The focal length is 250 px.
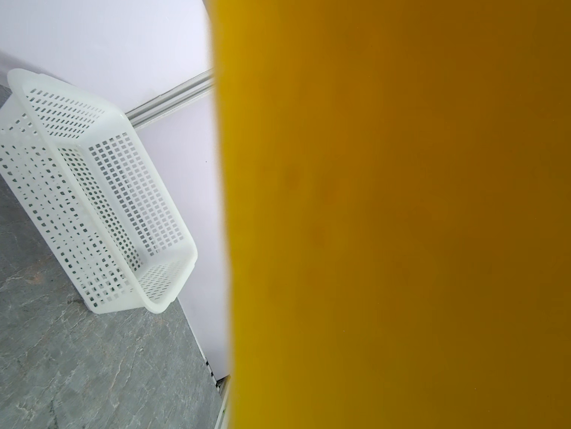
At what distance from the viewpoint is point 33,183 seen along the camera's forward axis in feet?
1.06

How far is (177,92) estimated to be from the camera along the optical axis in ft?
2.23

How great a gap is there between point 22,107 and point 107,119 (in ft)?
0.72

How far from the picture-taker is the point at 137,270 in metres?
0.52

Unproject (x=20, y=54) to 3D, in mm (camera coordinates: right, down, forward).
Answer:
(-434, -245, 396)

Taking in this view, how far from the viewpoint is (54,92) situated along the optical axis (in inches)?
13.91

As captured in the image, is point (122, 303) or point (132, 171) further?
point (132, 171)

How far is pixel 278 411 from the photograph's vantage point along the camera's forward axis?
63mm

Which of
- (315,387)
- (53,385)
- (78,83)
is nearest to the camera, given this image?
(315,387)

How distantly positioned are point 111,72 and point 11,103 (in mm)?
281

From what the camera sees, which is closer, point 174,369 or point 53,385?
point 53,385

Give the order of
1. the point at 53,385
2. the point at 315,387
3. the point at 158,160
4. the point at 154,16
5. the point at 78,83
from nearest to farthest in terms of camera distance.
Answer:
1. the point at 315,387
2. the point at 53,385
3. the point at 154,16
4. the point at 78,83
5. the point at 158,160

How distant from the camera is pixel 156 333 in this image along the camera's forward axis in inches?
19.86

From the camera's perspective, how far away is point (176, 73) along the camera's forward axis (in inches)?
24.85

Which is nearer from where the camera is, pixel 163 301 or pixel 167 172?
pixel 163 301

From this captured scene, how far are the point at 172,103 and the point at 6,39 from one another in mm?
336

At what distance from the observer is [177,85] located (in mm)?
677

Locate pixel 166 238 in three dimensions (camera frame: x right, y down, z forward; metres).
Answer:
(-0.272, 0.050, 0.570)

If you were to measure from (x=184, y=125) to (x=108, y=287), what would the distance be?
18.74 inches

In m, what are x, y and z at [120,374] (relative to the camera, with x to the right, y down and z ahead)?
(-0.254, 0.228, 0.386)

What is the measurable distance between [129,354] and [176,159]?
465 millimetres

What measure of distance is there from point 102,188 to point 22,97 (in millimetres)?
261

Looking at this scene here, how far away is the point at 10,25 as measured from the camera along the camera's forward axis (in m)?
0.35
